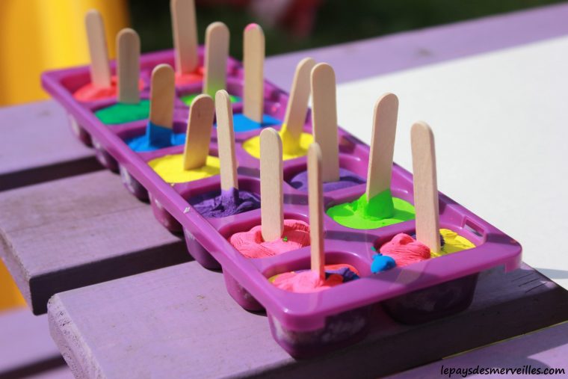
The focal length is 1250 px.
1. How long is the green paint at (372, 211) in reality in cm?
4.1 cm
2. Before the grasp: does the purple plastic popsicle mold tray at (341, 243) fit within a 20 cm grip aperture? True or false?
true
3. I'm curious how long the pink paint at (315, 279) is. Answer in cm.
3.7 cm
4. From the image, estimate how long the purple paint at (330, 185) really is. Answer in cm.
3.9 cm
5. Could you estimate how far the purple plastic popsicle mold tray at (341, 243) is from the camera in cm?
56.7 cm
